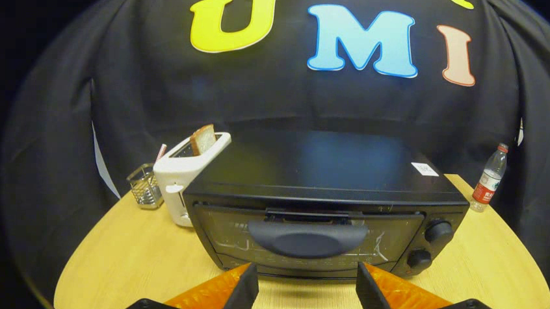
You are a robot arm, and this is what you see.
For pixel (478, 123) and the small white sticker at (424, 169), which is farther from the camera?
I'd go with pixel (478, 123).
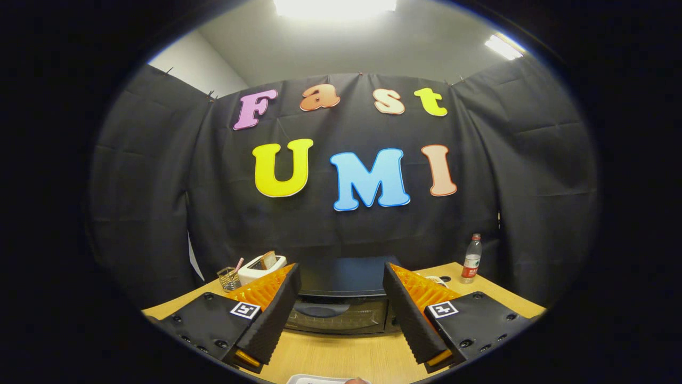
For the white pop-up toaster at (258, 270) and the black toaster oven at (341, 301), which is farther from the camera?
I'd go with the white pop-up toaster.
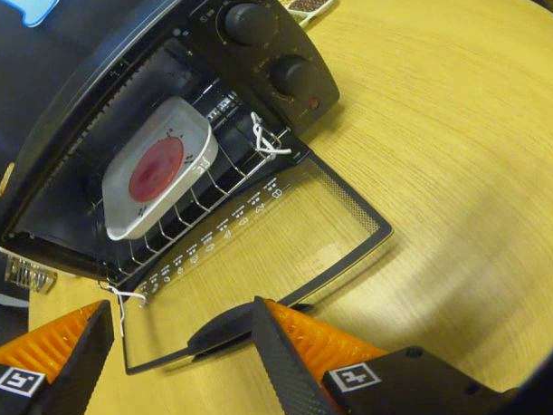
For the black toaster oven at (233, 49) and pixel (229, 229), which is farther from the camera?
I'd go with pixel (229, 229).
